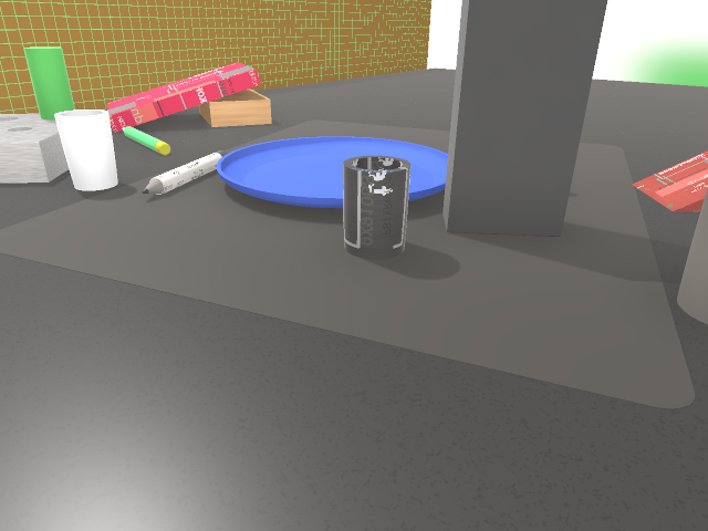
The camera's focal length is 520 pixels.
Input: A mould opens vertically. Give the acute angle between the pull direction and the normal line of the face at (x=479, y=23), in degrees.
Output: 90
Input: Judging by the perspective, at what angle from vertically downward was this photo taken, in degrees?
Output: 65
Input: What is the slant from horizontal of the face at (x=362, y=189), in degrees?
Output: 90
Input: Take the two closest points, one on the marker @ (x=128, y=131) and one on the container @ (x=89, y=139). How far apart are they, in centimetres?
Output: 8.2
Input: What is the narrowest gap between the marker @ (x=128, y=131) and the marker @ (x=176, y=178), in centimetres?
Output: 6.4
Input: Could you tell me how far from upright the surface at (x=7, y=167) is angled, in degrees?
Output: 0
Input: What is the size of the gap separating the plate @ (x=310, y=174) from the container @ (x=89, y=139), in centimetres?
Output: 7.8
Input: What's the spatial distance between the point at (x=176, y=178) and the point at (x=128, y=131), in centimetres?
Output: 20.7
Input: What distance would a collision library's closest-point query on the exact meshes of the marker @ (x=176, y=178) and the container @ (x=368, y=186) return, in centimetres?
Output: 16.0
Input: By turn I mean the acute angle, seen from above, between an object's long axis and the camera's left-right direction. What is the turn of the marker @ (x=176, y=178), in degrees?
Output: 72
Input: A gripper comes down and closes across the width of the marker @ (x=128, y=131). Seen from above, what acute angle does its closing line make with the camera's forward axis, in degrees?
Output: 51
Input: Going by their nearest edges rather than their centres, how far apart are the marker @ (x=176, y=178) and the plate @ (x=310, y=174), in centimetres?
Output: 1.1
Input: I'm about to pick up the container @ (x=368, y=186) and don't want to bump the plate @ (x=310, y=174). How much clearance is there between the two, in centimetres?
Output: 2.6
